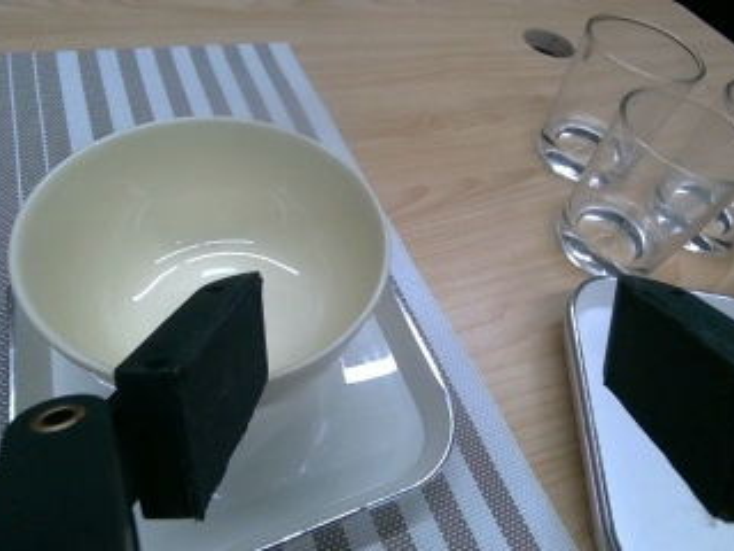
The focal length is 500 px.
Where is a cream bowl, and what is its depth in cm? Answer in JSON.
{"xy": [193, 200], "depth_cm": 21.5}
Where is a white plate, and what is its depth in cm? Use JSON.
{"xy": [345, 444], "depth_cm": 20.2}
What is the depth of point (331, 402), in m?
0.212
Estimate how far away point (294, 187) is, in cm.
21.5
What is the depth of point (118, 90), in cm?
30.4
